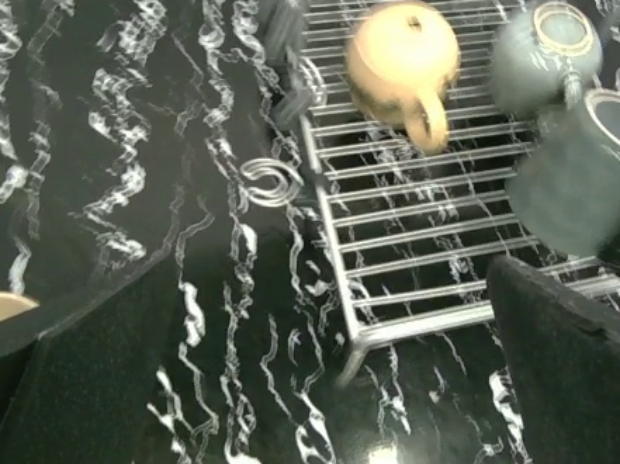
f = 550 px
**Split the photo with one vertical cut so the grey-green cup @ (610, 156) and the tan mug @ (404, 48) land in different parts: is the tan mug in the left or right part?**
left

**Approaching the tan mug to sweep it over to the grey-green cup: come at it from the right or left, in camera terms?**
left

**In top-left-origin pixel coordinates, would checking whether the y of the grey-green cup is below the y of the tan mug numerically return true?**
no

**With a gradient filter shading the upper part of the frame, which of the tan mug or the grey-green cup receives heavier shading?**
the tan mug

